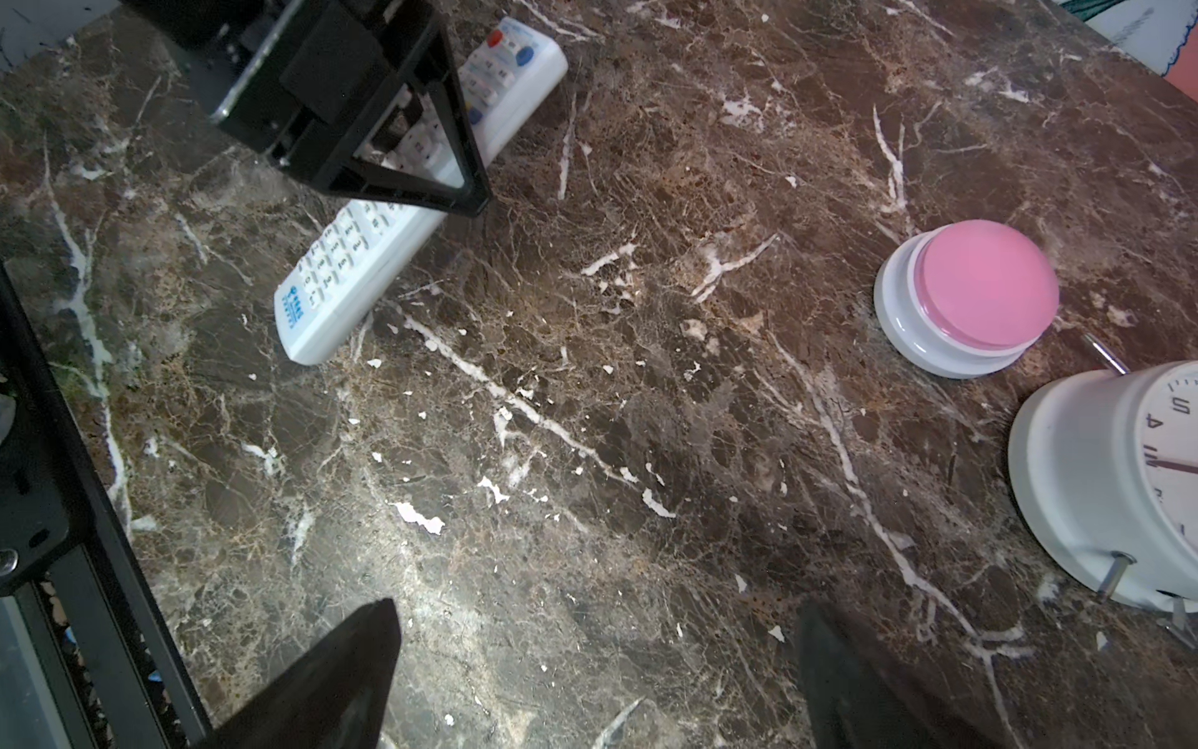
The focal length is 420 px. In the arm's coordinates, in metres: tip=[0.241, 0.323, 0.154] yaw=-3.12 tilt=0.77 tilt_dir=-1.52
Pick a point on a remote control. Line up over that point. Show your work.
Remote control: pixel (364, 248)
Going straight down, the gripper lands at: (598, 569)
Offset right in the image: about -0.105 m
Offset up in the image: about 0.137 m
Image right, in the arm's axes = (cos(yaw), sin(yaw)) = (cos(-3.12), sin(-3.12)) = (-1.000, -0.022)
Image up, in the arm's axes = (-sin(yaw), cos(yaw)) = (0.022, -1.000)
Move = offset right * image right + offset up * image up = -0.105 * (-1.000, -0.022) + 0.137 * (0.022, -1.000) = (0.108, -0.135) m
New position = tip + move = (0.241, 0.323) + (0.108, -0.135) = (0.349, 0.188) m
Distance to move = sqrt(0.108^2 + (-0.135)^2) = 0.173 m
Lined up to begin with (within 0.02 m)? 0.173 >= 0.02, so no
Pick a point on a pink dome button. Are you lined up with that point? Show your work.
Pink dome button: pixel (988, 289)
Going straight down, the gripper lands at: (598, 569)
Offset right in the image: about 0.213 m
Offset up in the image: about 0.133 m
Image right, in the arm's axes = (cos(yaw), sin(yaw)) = (cos(-3.12), sin(-3.12)) = (-1.000, -0.022)
Image up, in the arm's axes = (-sin(yaw), cos(yaw)) = (0.022, -1.000)
Move = offset right * image right + offset up * image up = 0.213 * (-1.000, -0.022) + 0.133 * (0.022, -1.000) = (-0.210, -0.138) m
New position = tip + move = (0.241, 0.323) + (-0.210, -0.138) = (0.031, 0.185) m
Distance to move = sqrt((-0.210)^2 + (-0.138)^2) = 0.251 m
Lined up (within 0.02 m)? 0.251 >= 0.02, so no
